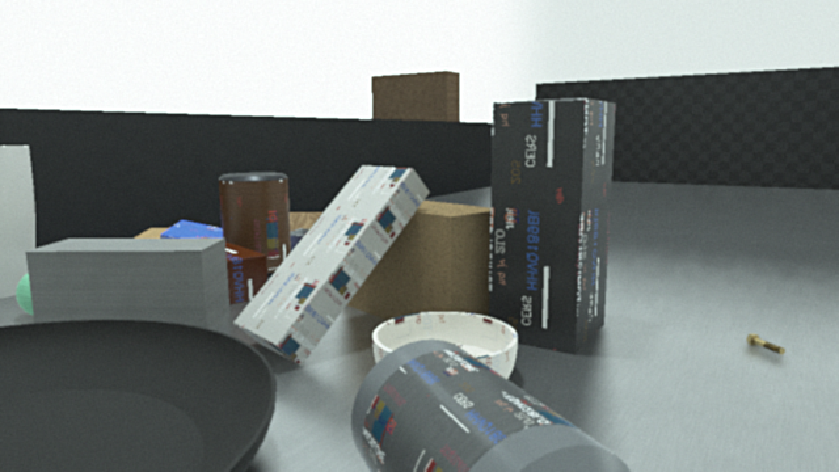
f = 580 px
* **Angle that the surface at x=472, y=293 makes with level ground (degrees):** 90
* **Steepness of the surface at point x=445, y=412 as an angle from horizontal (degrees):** 30
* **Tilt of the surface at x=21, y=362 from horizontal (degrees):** 38
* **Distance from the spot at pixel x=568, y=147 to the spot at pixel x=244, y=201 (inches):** 14
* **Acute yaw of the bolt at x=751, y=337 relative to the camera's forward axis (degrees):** 16
